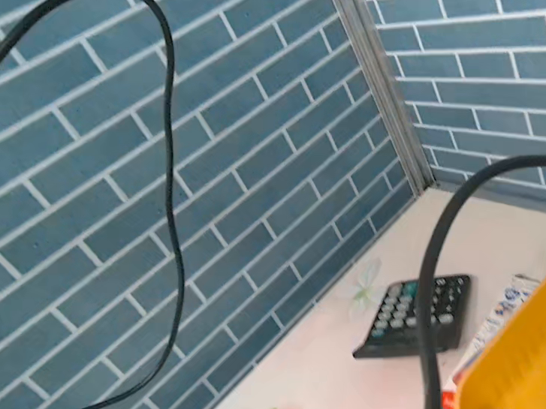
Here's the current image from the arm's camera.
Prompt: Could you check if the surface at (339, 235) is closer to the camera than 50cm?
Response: No

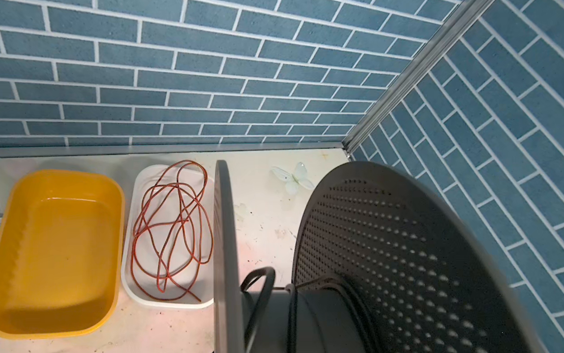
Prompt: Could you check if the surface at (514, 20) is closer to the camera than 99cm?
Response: Yes

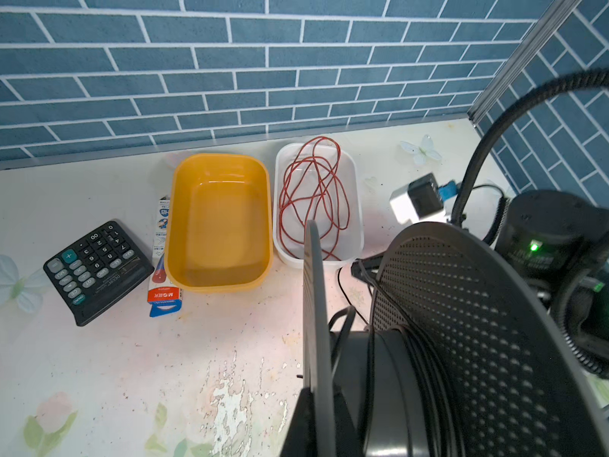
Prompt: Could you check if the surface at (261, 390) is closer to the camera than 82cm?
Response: Yes

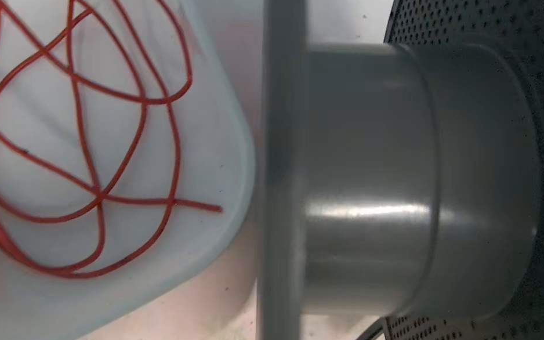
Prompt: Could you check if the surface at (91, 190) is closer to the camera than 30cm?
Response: Yes

